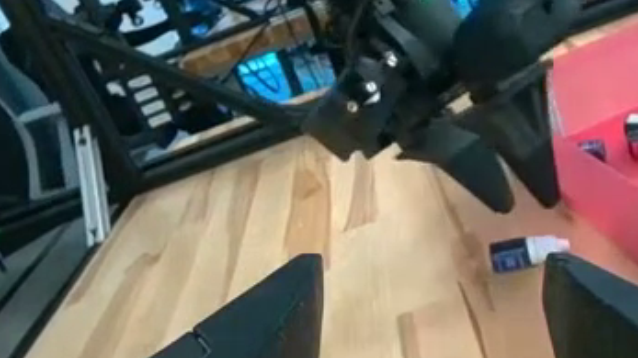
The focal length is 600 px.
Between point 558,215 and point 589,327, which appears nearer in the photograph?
point 589,327

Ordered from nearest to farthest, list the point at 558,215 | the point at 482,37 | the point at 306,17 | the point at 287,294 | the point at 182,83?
the point at 287,294 → the point at 482,37 → the point at 558,215 → the point at 182,83 → the point at 306,17

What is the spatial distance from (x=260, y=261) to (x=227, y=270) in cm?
3.1

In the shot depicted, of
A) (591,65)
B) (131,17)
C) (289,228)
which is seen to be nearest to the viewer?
(591,65)

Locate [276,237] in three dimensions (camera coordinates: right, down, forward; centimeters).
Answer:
(-3.6, 5.2, 53.8)

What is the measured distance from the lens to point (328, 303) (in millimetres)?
416

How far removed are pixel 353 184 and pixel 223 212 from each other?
0.499 ft

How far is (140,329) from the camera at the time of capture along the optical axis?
1.600ft

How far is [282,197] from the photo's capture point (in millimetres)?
615

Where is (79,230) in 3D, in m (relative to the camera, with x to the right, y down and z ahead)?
(-0.305, 0.067, 0.814)

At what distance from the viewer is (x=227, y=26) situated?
1726 millimetres

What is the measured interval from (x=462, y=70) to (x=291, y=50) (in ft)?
4.357

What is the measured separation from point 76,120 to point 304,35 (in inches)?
34.62

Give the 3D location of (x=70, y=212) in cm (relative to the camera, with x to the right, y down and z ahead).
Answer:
(-32.5, 4.4, 83.5)

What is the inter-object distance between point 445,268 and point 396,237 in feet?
0.225

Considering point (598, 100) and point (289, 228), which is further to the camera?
point (289, 228)

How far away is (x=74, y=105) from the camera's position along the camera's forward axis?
2.490ft

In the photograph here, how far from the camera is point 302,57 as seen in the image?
61.13 inches

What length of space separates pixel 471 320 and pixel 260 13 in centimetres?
146.6

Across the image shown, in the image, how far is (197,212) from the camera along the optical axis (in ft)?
2.206

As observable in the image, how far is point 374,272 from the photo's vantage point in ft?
1.392

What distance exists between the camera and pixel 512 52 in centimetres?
25.3

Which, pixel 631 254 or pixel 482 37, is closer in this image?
pixel 482 37
